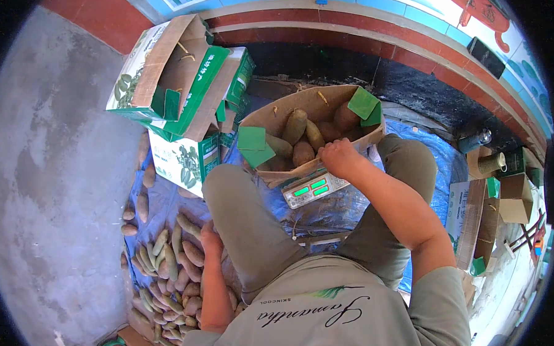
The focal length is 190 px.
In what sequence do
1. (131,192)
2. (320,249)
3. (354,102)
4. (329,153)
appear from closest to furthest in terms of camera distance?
(329,153) < (354,102) < (320,249) < (131,192)

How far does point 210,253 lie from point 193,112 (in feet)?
1.357

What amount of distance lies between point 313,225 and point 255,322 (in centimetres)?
55.3

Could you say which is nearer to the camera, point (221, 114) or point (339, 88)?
point (339, 88)

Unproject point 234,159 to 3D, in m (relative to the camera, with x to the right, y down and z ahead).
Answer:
(-0.190, -0.062, 0.840)

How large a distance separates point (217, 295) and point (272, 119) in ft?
1.631

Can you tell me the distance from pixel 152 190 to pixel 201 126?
23.47 inches

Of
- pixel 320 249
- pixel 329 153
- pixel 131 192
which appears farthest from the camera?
pixel 131 192

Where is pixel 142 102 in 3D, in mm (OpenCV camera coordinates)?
(-340, -187, 373)

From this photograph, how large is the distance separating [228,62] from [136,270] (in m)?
1.294

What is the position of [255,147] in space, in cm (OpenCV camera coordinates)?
(-5.4, -6.5, 47.7)

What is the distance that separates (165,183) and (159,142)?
11.57 inches

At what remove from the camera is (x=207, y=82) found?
0.532 metres

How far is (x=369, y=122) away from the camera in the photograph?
0.454 meters

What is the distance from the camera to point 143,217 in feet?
2.838

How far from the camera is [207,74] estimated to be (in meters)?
0.531

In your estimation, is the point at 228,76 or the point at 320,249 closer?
the point at 228,76

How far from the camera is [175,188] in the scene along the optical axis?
89.6 cm

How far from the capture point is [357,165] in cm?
33.2

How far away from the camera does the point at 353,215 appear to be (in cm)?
71.1

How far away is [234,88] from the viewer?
0.643 meters

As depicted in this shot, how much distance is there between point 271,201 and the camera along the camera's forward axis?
0.780m

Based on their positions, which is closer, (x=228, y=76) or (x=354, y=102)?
(x=354, y=102)
